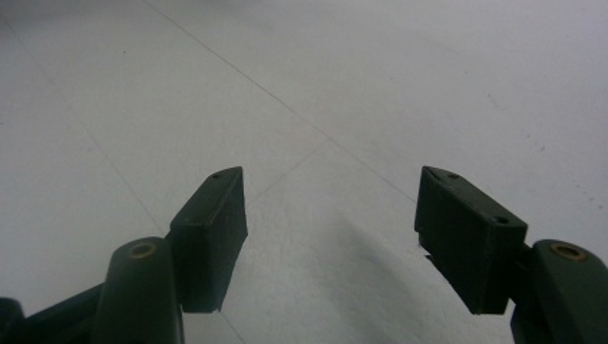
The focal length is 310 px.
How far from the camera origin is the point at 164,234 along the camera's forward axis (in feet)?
0.469

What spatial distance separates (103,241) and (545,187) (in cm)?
20.9

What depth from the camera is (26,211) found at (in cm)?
15.2

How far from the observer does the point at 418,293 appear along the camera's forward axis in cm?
12.5

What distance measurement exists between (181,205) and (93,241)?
0.041 meters

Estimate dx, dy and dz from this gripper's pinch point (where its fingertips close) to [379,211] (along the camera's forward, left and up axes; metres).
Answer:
(0.033, -0.026, -0.012)

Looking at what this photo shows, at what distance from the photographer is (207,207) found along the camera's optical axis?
75 mm

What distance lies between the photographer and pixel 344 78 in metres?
0.194

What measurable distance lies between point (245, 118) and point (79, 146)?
0.094 meters

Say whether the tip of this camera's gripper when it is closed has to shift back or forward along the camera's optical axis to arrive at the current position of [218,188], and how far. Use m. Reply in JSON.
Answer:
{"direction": "back", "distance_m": 0.028}

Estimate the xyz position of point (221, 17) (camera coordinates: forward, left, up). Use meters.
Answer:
(0.236, 0.062, 0.117)

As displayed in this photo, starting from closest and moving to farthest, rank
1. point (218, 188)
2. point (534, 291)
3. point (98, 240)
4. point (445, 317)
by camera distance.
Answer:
point (534, 291) < point (218, 188) < point (445, 317) < point (98, 240)

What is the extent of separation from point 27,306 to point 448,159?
20.0 cm

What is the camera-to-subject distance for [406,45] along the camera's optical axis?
21.0 centimetres

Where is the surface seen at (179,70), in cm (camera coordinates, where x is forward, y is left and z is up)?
(20.4, 8.1, 6.6)

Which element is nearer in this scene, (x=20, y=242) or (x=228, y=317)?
(x=228, y=317)

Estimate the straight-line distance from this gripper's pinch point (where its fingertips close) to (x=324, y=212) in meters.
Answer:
0.036

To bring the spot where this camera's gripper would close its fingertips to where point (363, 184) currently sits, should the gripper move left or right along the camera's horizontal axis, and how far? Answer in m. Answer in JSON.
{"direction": "right", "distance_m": 0.021}

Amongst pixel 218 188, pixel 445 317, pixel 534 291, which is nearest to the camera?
pixel 534 291

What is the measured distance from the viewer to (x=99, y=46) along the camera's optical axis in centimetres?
22.2

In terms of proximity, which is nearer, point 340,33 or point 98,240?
point 98,240

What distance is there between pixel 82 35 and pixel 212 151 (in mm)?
161

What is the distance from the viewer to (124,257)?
0.065 metres

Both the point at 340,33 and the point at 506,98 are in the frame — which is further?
the point at 340,33

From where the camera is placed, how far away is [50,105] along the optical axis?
0.191 metres

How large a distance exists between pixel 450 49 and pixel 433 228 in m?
0.164

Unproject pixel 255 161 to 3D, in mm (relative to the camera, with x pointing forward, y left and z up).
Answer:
(163, 25, 5)
